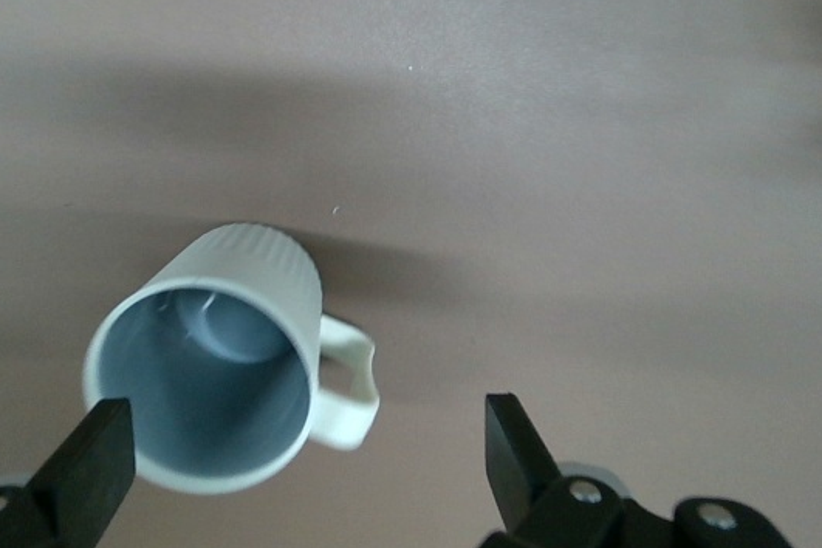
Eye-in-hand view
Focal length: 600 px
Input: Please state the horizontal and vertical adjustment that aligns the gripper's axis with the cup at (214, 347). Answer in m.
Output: It's 0.057 metres to the left and 0.037 metres down.
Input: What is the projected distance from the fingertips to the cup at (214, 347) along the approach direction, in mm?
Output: Something like 136 millimetres.
